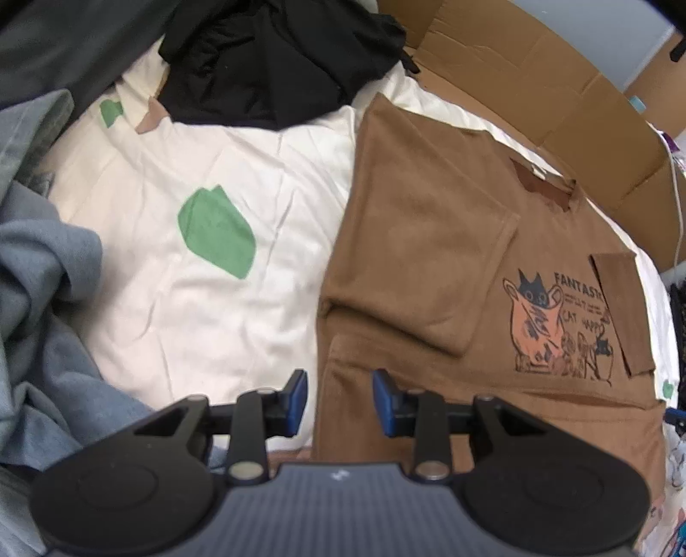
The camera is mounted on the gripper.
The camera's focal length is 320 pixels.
> So how far away from us is point x=507, y=292 in this picture (cm)? No need to be exact.
25 cm.
> Next: depth of point x=493, y=248 minus depth of point x=422, y=354. (Unit: cm) No need to be exact.
6 cm.
> Which of these is closer to the viewer: point x=355, y=114 or point x=371, y=293?
Point x=371, y=293.
> Please report the distance between the lens and point x=313, y=65. (Unit: cm) No need to be exact.
23 cm.
